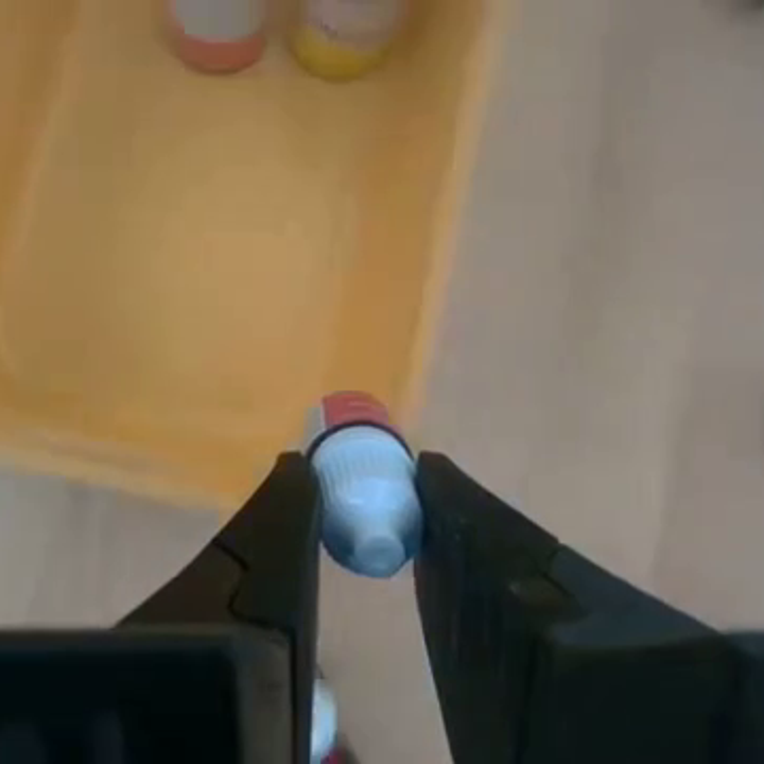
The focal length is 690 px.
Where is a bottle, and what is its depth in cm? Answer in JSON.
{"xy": [217, 35], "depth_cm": 22.0}
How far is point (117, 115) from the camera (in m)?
0.232
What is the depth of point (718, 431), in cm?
24.5
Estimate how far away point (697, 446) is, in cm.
24.4
